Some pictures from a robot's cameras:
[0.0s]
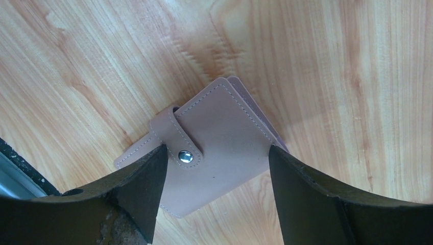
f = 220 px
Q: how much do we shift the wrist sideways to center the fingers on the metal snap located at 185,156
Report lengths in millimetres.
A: left 21 millimetres
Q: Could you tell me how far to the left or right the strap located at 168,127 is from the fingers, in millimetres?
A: left 30 millimetres
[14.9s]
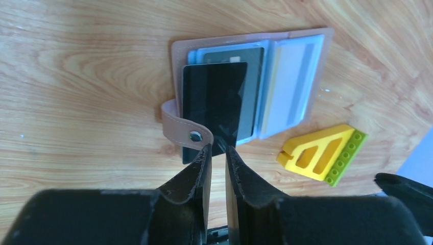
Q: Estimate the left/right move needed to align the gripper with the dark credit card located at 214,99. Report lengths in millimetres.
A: left 4 millimetres
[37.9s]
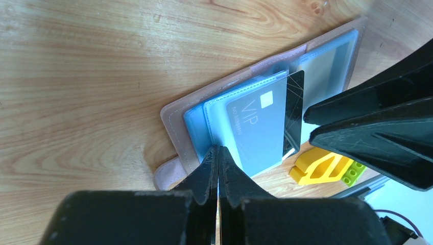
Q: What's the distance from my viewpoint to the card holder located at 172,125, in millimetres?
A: 125 millimetres
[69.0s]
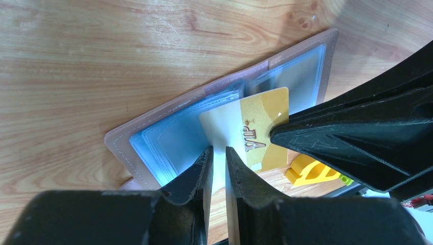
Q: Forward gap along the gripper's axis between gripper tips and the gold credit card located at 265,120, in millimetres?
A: 12 millimetres
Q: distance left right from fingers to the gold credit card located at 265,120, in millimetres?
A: right 31 millimetres
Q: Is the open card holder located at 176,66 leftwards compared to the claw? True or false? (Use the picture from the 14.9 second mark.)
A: true
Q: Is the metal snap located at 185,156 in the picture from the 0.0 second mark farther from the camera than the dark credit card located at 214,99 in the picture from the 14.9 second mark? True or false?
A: false
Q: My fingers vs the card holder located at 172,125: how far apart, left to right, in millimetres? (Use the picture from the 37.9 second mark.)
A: left 25 millimetres
